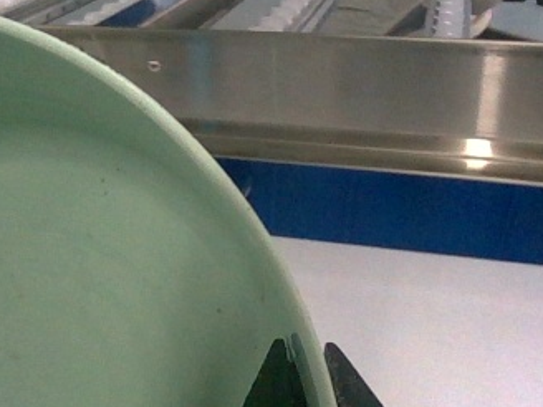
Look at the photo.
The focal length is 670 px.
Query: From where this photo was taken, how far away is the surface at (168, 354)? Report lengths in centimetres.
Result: 10.7 centimetres
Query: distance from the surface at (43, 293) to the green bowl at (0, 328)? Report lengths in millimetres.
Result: 12 millimetres
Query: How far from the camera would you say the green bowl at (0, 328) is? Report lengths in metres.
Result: 0.123 metres
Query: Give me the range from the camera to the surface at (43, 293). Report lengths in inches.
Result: 4.8 inches
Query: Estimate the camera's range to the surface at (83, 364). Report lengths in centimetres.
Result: 12.0 centimetres
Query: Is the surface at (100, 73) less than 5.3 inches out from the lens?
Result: yes
